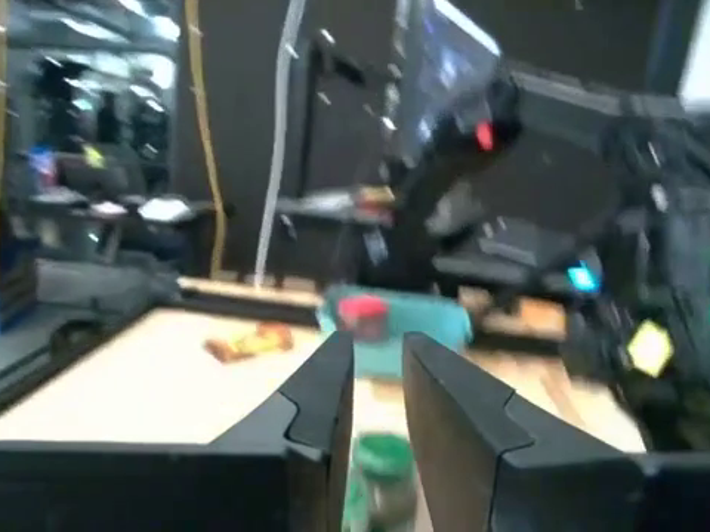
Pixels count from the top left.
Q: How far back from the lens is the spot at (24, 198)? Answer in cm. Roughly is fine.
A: 224 cm or so.
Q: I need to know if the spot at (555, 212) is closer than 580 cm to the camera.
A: Yes.
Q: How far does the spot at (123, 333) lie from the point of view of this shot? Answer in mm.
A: Maybe 703 mm.
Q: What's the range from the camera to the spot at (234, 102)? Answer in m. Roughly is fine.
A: Maybe 2.61 m.
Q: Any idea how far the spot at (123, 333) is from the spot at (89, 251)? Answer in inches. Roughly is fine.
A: Roughly 119 in in a straight line.
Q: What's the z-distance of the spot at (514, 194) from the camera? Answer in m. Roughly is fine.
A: 2.51 m or so.
